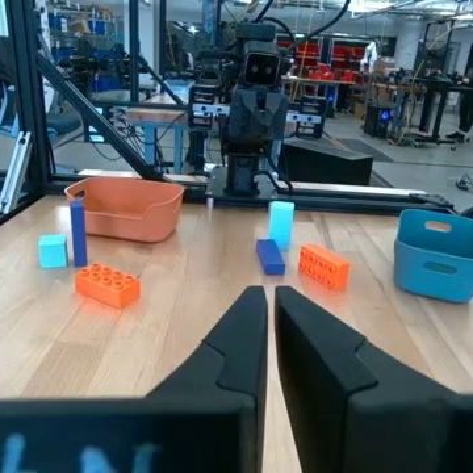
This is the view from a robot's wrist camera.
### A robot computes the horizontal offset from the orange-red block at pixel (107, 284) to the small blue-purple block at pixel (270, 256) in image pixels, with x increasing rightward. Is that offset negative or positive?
positive

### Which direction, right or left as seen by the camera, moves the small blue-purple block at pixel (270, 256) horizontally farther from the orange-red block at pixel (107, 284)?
right

